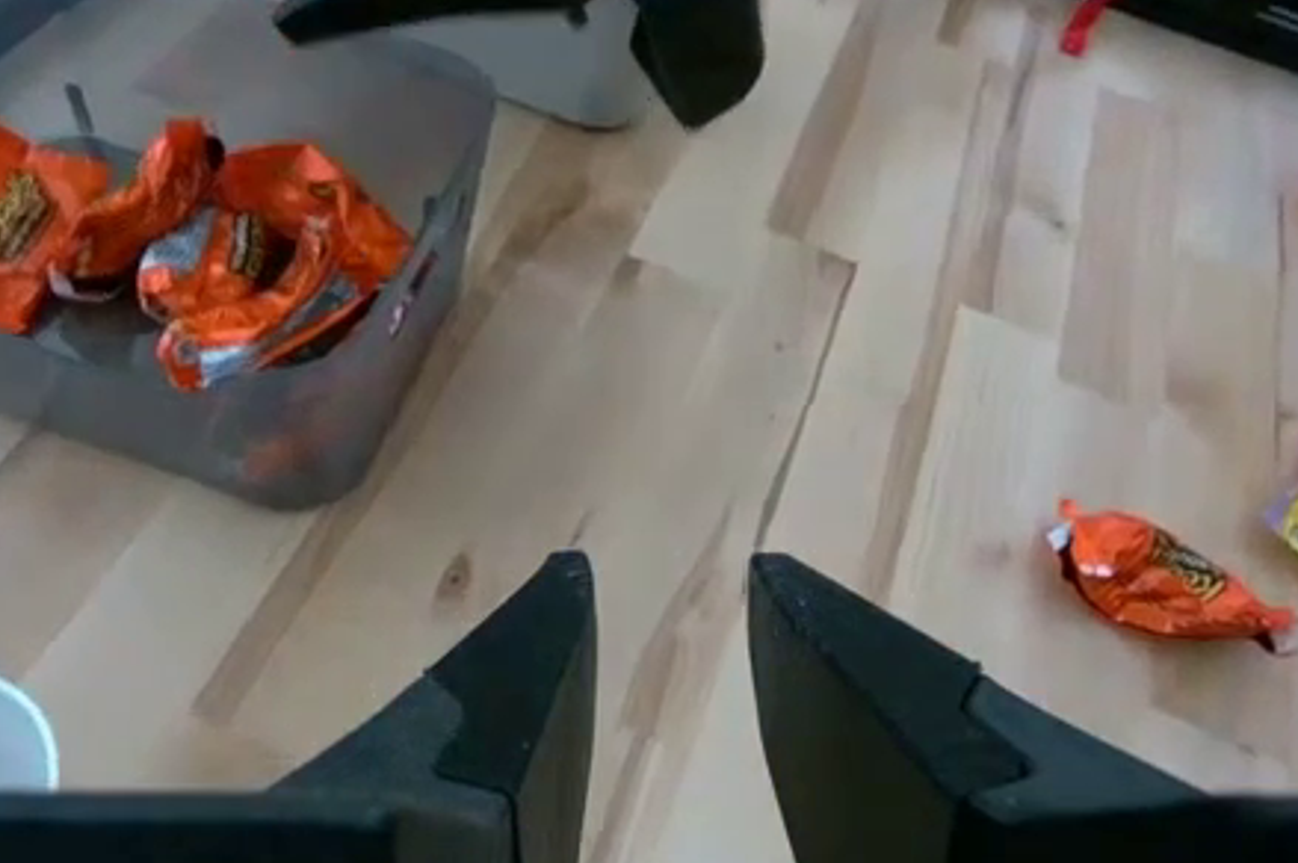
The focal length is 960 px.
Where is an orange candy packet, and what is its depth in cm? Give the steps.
Position in the image: (1148, 580)
Opposite edges: (1148, 631), (1188, 552)
Span in the image = √((1188 − 1148)² + (631 − 552)²) = 89 px
Actual span ≈ 3.0 cm
Distance = focal length × actual span / span in the image = 960 × 3.0 / 89 = 32.4 cm
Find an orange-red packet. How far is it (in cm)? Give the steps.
Position in the image: (149, 208)
Opposite edges: (63, 295), (212, 135)
Span in the image = √((212 − 63)² + (295 − 135)²) = 219 px
Actual span ≈ 7.3 cm
Distance = focal length × actual span / span in the image = 960 × 7.3 / 219 = 32.0 cm
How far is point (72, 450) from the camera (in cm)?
29.7
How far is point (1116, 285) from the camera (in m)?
0.41
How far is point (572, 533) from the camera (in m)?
0.31
